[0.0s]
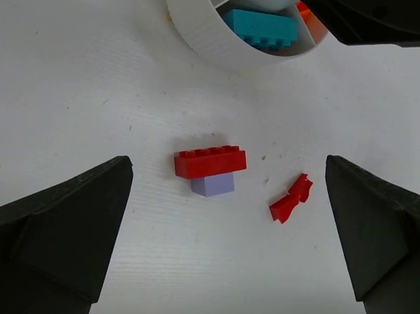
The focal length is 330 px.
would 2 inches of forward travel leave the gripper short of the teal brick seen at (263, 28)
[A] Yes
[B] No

A

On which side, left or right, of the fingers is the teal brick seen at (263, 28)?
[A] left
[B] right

B

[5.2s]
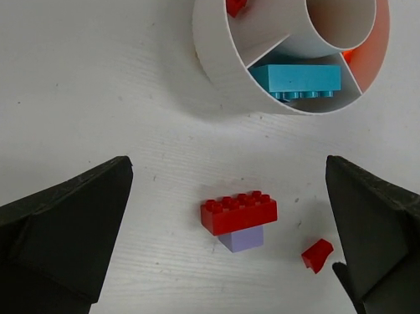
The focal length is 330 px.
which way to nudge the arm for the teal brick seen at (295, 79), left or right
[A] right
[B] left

A

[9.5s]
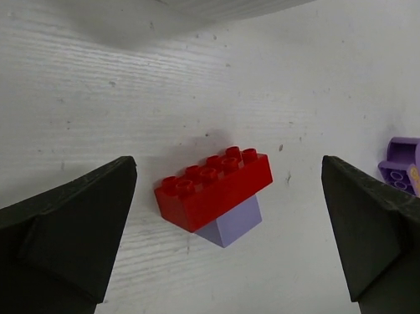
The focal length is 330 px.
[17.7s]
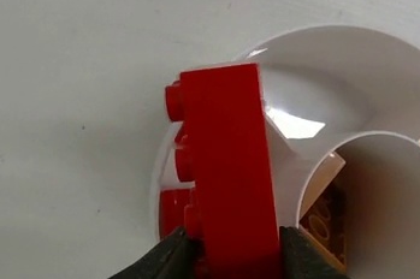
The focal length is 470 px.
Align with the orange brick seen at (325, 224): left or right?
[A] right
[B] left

A

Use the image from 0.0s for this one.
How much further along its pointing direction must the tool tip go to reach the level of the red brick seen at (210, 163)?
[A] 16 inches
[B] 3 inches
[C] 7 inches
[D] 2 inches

B

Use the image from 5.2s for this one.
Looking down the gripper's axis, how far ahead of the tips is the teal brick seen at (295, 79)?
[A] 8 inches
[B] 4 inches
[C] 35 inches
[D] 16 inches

B

